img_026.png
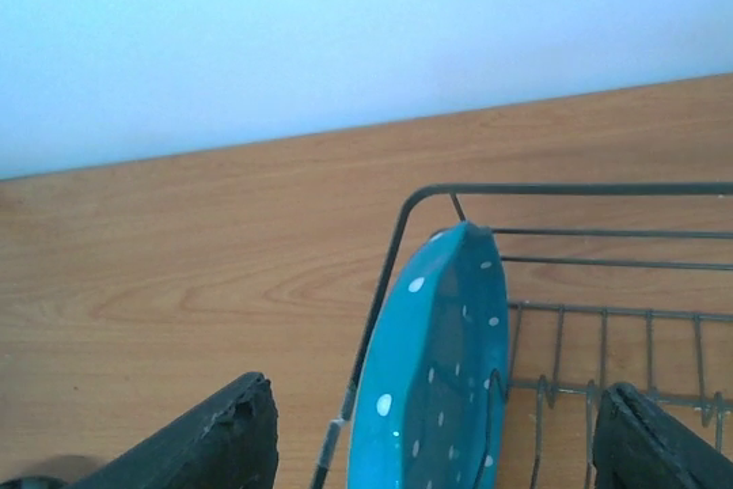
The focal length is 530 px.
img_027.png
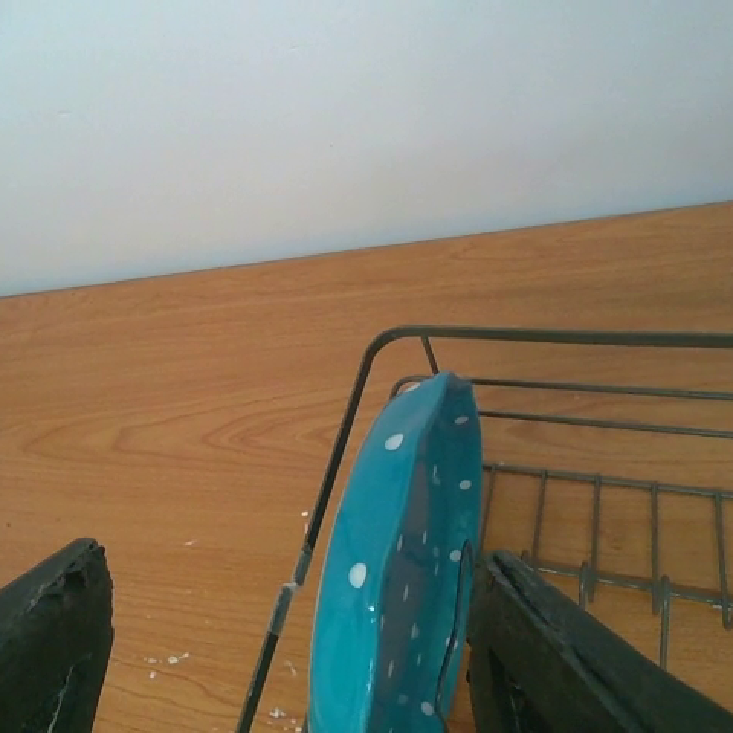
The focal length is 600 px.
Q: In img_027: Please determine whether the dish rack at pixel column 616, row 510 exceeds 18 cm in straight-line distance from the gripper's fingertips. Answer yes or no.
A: yes
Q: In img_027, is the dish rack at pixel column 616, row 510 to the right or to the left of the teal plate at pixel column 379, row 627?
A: right
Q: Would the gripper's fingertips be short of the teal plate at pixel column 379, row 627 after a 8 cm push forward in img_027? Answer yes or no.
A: no
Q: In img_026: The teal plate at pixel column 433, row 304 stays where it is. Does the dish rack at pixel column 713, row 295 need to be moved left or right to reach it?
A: left
